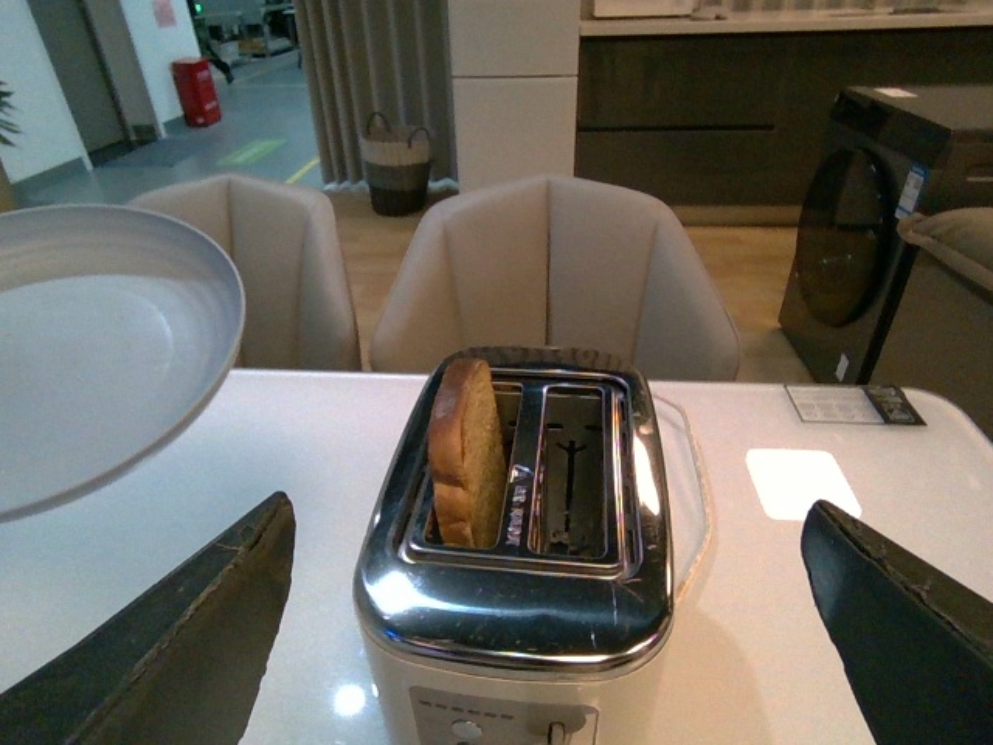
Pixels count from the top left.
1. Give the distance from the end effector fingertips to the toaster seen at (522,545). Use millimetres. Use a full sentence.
Distance from the claw tips to the toaster seen at (522,545) is estimated at 215 millimetres.
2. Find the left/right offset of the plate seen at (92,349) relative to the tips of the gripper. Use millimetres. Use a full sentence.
To line the gripper up with the plate seen at (92,349), it needs to move 218 millimetres to the left.
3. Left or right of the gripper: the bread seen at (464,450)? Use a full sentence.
Aligning the TCP with the bread seen at (464,450) requires a shift to the left.
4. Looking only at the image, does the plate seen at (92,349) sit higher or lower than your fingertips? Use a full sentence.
The plate seen at (92,349) is higher in the image.
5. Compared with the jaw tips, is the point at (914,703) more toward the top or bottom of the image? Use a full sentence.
The point at (914,703) is nearer the bottom of the image than the jaw tips.
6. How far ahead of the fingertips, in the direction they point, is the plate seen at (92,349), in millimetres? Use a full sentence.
The axial distance from the jaws to the plate seen at (92,349) is 205 millimetres.
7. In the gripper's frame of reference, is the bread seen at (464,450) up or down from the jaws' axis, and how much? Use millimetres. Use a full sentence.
The TCP, moving up or down in the gripper's own frame to center on the bread seen at (464,450), needs to go 129 millimetres down.
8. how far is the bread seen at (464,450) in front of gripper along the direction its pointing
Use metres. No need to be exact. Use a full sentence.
Along where the gripper points, the separation between its tips and the bread seen at (464,450) is 0.19 metres.
